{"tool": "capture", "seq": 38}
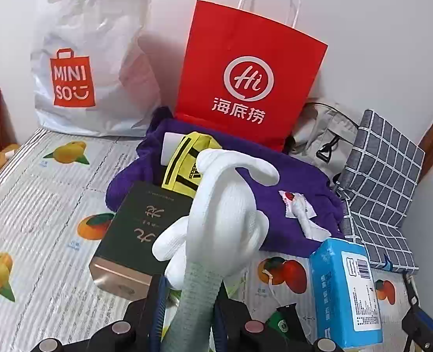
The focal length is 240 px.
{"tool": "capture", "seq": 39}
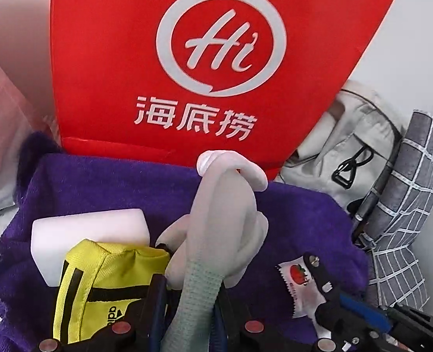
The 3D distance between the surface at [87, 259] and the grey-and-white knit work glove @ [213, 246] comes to 6.7 centimetres.
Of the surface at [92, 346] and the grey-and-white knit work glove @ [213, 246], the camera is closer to the surface at [92, 346].
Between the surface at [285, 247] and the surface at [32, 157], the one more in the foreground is the surface at [32, 157].
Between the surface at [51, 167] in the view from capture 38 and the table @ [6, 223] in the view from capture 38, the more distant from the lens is the surface at [51, 167] in the view from capture 38.
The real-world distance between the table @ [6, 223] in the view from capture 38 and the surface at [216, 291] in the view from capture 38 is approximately 32.4 centimetres.
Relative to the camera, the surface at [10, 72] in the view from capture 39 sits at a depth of 18.6 centimetres.
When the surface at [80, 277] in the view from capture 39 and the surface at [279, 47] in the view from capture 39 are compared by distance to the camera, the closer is the surface at [80, 277] in the view from capture 39.
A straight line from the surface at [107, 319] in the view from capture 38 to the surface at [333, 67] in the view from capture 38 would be 63.0 centimetres long.
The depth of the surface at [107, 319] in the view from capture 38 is 19.9 centimetres.
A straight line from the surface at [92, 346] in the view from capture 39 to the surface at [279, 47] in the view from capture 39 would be 19.0 centimetres long.
